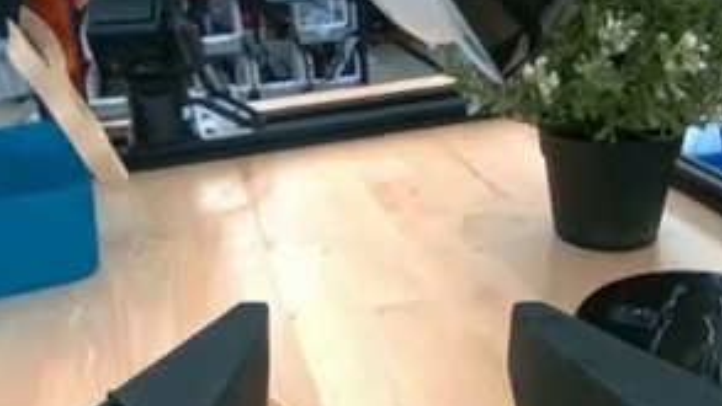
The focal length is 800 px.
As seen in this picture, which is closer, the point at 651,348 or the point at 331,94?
the point at 651,348

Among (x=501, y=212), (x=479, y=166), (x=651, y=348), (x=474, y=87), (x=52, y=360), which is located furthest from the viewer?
(x=479, y=166)

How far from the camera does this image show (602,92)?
1.416ft

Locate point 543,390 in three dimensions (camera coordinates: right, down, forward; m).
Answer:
(0.021, 0.022, 0.095)

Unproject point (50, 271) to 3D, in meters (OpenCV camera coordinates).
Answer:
(-0.202, 0.045, 0.505)

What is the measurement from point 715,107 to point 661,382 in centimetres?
37.0

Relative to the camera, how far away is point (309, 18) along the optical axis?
225.7 cm

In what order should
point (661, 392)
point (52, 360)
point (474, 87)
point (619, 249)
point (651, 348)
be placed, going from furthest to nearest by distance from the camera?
point (619, 249)
point (474, 87)
point (52, 360)
point (651, 348)
point (661, 392)

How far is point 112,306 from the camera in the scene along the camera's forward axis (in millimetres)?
484

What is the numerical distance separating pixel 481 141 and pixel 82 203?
0.365 meters

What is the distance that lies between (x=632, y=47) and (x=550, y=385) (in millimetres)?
364

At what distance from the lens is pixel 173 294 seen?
0.493 meters

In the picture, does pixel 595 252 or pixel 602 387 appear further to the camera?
pixel 595 252

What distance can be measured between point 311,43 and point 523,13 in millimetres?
2082

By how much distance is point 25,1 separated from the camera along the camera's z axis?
499 mm

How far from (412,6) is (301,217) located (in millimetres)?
354

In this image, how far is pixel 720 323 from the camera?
14.57 inches

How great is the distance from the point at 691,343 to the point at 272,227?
1.009 feet

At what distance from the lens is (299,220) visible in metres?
0.585

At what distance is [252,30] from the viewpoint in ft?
7.525

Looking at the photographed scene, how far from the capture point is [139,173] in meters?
0.709

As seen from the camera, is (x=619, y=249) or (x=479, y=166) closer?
(x=619, y=249)

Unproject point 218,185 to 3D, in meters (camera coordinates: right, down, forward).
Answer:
(-0.120, -0.014, 0.662)
